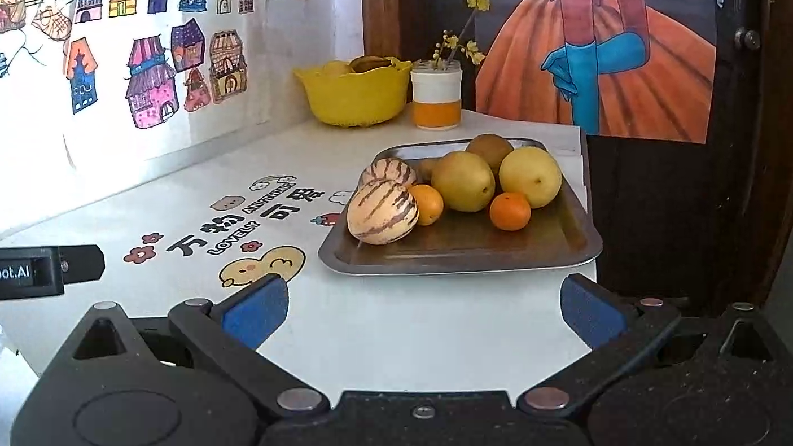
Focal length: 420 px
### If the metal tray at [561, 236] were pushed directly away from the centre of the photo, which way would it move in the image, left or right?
right

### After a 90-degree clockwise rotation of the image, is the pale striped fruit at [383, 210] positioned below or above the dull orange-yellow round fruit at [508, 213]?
above

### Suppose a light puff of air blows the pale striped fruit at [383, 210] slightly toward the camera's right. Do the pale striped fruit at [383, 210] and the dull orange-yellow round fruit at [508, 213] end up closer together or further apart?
closer together

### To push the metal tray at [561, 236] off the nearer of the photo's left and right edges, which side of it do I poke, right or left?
left

